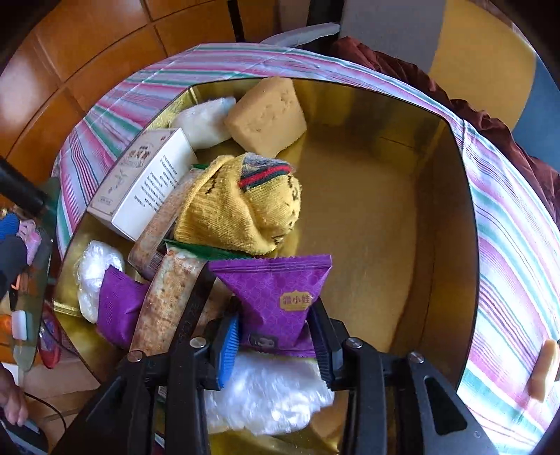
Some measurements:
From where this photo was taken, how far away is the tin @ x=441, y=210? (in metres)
0.132 metres
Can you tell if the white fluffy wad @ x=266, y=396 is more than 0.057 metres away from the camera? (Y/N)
Y
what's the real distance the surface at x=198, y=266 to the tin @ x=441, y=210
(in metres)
0.181 metres
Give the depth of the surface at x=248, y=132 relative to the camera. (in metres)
0.150 metres
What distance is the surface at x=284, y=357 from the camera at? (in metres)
0.096 metres
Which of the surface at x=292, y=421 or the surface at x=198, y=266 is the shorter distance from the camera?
the surface at x=292, y=421
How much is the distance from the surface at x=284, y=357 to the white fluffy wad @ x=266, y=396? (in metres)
0.023 metres
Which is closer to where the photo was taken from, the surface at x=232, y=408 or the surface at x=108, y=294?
the surface at x=232, y=408
